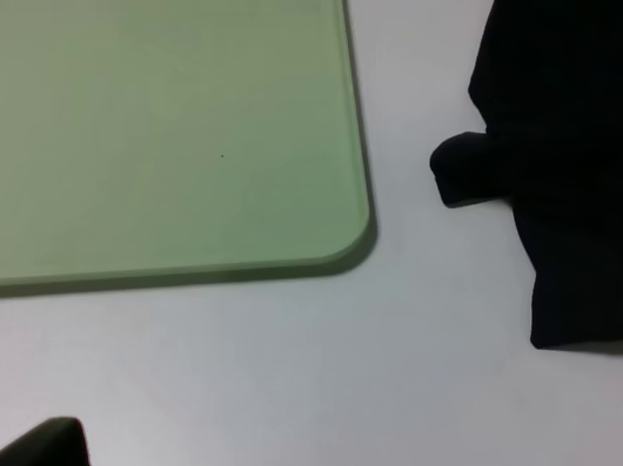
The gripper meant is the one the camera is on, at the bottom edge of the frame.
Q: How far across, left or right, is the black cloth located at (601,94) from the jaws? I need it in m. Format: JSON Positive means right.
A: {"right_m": 0.143}
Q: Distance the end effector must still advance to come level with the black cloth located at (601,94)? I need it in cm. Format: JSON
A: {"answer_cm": 33.6}
